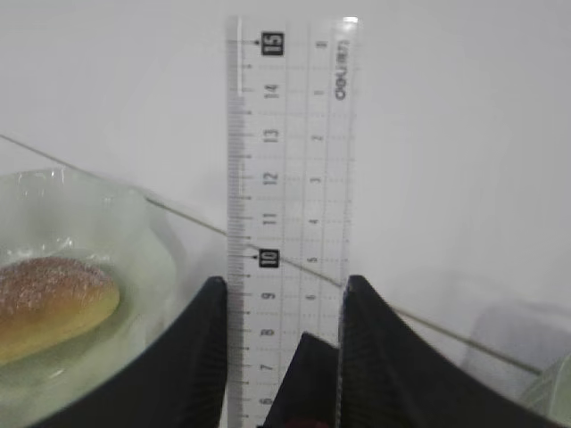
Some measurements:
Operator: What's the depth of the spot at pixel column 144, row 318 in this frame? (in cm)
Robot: I'd estimate 29.8 cm.
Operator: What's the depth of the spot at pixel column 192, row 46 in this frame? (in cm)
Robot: I'd estimate 55.2 cm.
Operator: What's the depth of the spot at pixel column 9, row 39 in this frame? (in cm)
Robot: I'd estimate 55.6 cm.
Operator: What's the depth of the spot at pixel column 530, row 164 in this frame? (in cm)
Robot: I'd estimate 45.3 cm.
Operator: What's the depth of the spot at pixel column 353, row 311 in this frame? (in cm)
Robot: I'd estimate 9.8 cm.
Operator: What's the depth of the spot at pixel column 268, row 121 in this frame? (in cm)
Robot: I'd estimate 10.5 cm.
